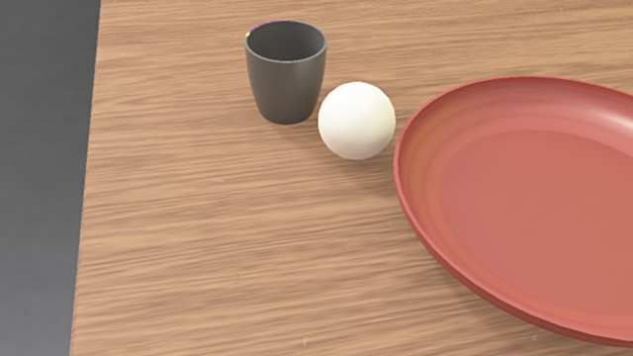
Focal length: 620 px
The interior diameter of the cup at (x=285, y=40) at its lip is 4.5 centimeters.
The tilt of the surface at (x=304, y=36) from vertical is 1 deg.
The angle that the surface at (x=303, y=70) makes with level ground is 89 deg.
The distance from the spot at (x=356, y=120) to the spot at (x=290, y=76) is 4.9 centimeters.
